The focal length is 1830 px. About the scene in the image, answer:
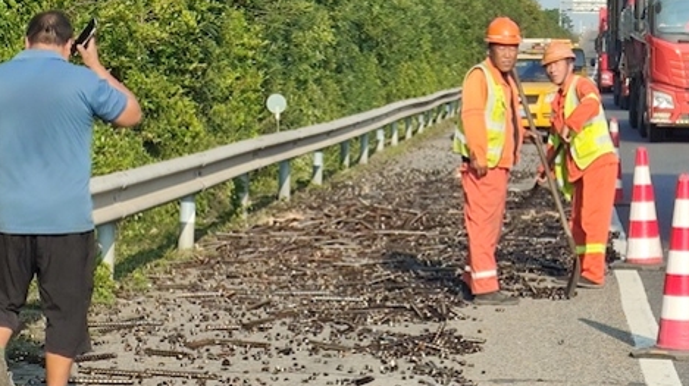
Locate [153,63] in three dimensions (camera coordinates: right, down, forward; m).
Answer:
(-1.73, -1.17, 16.59)

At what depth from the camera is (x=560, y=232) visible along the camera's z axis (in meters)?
16.2

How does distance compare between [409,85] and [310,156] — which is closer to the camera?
[310,156]

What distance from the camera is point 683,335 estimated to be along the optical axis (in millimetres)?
9668

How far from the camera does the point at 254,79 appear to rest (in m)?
19.5

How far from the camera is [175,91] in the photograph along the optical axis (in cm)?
1685

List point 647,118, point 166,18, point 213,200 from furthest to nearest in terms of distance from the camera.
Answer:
point 647,118 → point 213,200 → point 166,18

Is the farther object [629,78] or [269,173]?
[629,78]

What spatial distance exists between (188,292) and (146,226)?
12.3 feet

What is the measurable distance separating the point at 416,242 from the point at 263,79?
6195 mm

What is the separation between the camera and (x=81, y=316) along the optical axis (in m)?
7.97

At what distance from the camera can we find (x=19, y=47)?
511 inches

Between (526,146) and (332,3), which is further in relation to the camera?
(526,146)

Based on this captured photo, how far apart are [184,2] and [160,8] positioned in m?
0.50

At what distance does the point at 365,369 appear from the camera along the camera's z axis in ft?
30.7

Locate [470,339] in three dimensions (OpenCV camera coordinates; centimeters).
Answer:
(72, 83, 1035)

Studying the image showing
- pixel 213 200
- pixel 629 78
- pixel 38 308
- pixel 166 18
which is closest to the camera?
pixel 38 308

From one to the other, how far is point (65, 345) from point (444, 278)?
218 inches

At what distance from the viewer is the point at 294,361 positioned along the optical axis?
9.58 metres

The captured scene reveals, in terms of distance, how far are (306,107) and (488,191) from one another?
11.8m

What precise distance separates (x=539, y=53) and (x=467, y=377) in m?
29.3

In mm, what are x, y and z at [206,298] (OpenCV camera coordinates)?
(-905, 693, 11998)

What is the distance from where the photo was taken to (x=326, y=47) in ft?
83.9
